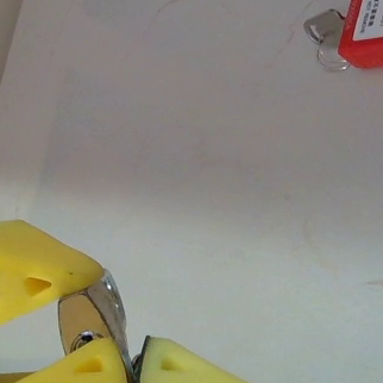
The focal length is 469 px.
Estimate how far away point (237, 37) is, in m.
0.311
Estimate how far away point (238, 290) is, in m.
0.262
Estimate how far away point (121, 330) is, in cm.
11.3
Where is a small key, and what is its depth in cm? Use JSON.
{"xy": [327, 35], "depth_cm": 24.0}
